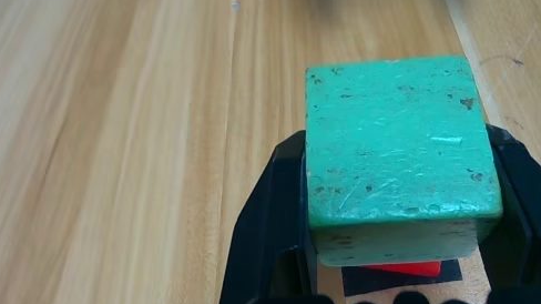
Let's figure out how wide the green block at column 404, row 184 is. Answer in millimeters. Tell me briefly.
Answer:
The true width of the green block at column 404, row 184 is 42 millimeters.
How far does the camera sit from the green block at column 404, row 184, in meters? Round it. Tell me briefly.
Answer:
The range from the camera to the green block at column 404, row 184 is 0.10 meters.
